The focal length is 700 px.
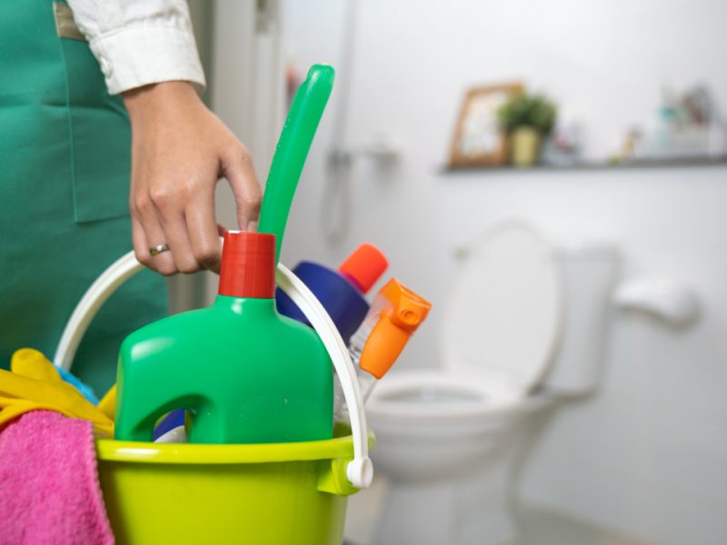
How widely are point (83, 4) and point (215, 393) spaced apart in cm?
37

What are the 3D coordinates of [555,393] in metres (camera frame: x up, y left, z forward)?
(-0.29, -0.47, 1.69)

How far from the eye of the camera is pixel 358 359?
0.54 meters

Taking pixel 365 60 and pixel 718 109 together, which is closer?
pixel 718 109

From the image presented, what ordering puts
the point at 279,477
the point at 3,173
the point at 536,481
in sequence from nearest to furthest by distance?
the point at 279,477 < the point at 3,173 < the point at 536,481

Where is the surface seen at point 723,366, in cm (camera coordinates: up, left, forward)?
(-21, -80, 155)

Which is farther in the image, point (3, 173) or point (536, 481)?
point (536, 481)

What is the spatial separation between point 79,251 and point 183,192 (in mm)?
220

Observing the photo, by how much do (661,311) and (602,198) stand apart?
328mm

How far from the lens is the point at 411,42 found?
7.10ft

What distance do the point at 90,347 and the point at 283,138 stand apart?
35 centimetres

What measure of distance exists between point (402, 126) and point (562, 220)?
0.65m

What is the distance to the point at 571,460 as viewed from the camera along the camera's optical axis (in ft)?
5.92

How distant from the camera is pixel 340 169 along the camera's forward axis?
2.33m

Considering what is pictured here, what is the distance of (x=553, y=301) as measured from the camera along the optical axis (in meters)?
1.61

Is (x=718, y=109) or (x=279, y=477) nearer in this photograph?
(x=279, y=477)

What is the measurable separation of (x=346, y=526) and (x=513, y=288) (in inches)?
27.8

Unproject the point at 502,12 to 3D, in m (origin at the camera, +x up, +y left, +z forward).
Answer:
(0.72, -0.38, 1.92)

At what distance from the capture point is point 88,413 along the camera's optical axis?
0.46 metres

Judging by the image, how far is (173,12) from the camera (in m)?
0.56

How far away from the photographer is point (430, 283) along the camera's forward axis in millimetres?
2090

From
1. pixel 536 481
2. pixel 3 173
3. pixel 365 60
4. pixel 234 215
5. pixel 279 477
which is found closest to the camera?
pixel 279 477

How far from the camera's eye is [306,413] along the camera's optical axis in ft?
1.35
